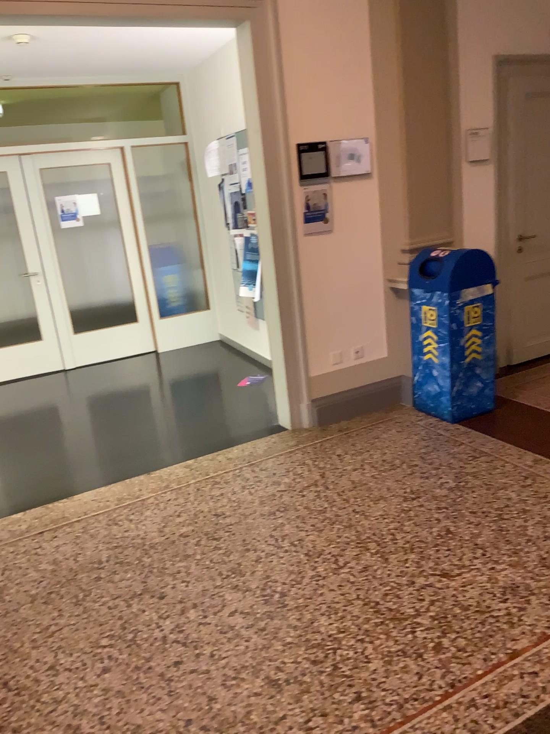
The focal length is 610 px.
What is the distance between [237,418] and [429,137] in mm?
2328

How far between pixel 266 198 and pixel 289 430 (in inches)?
58.5

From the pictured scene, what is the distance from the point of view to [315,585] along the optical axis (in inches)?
97.0

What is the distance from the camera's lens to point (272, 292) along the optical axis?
381 centimetres

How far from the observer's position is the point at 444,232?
4355mm

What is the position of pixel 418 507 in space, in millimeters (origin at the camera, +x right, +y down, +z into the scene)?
(700, 719, 2955)

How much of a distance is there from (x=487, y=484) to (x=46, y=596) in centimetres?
214

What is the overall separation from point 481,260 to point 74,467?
2.84 meters

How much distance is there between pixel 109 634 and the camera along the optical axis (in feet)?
7.56

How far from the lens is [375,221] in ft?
13.3

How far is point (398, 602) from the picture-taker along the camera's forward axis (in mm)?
2305

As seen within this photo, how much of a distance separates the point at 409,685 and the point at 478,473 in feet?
4.94

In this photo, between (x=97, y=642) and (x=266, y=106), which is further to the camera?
(x=266, y=106)

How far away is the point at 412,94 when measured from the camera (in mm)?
3928

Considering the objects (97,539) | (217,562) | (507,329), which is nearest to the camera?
(217,562)

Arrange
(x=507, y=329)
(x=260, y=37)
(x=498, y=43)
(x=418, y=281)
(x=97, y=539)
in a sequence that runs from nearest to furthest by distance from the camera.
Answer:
(x=97, y=539) < (x=260, y=37) < (x=418, y=281) < (x=498, y=43) < (x=507, y=329)

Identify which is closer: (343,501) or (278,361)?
(343,501)

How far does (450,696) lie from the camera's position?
1.87m

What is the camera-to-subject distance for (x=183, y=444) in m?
4.02

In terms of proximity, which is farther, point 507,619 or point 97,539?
point 97,539

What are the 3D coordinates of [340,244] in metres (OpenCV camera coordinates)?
(0.44, -0.75, 3.96)

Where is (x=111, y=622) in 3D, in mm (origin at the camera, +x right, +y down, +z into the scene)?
(-628, 1020, 2365)

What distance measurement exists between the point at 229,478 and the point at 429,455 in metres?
1.15
